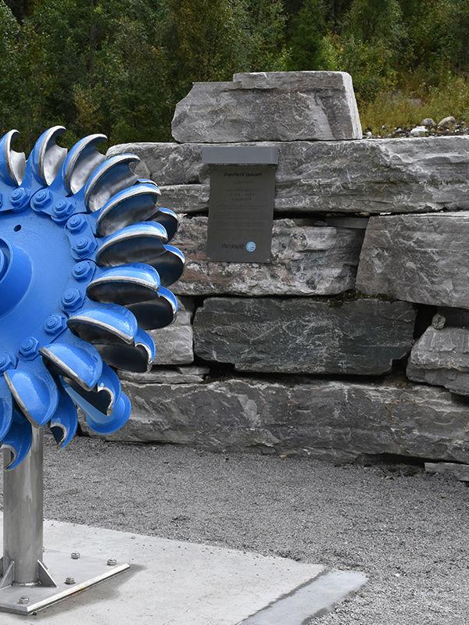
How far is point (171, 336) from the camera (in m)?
6.223
